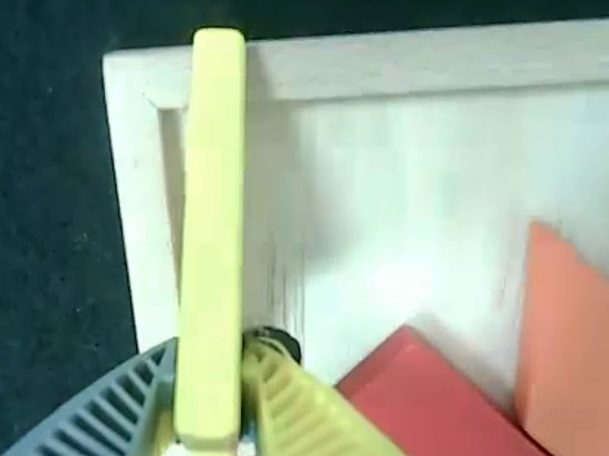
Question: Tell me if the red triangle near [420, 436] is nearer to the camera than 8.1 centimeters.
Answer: No

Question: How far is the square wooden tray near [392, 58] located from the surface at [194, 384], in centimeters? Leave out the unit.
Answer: 6.7

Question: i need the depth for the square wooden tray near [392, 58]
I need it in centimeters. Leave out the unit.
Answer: 12.4

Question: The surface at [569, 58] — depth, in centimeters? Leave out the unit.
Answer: 12.7

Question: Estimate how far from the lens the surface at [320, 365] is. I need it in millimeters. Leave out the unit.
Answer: 144

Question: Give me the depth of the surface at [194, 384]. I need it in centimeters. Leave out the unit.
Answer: 10.3

